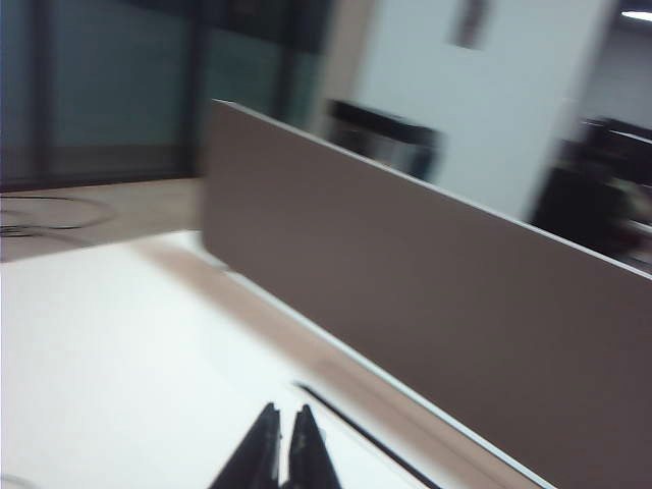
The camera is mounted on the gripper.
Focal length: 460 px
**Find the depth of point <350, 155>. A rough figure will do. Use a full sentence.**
In camera coordinates, point <350, 155> has a depth of 0.7 meters.

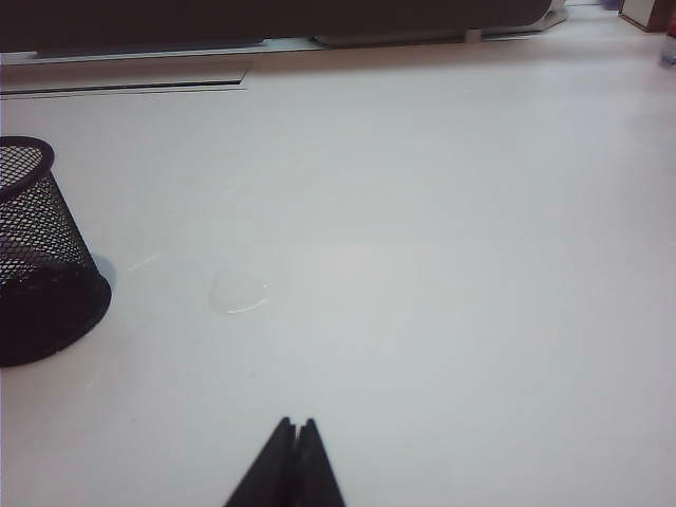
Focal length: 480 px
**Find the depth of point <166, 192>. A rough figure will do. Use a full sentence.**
In camera coordinates, point <166, 192> has a depth of 0.4 meters.

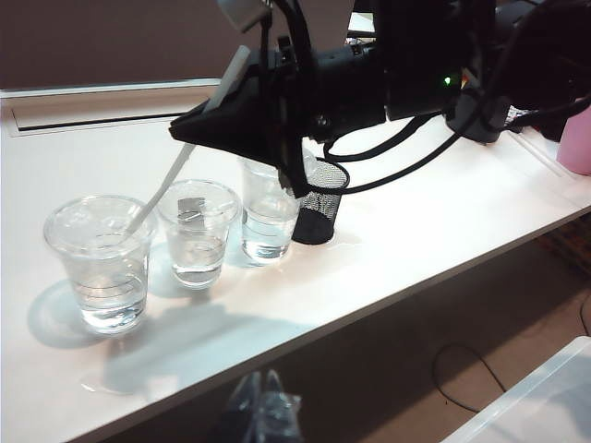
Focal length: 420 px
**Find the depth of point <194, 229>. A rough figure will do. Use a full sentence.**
In camera coordinates, point <194, 229> has a depth of 0.5 meters.

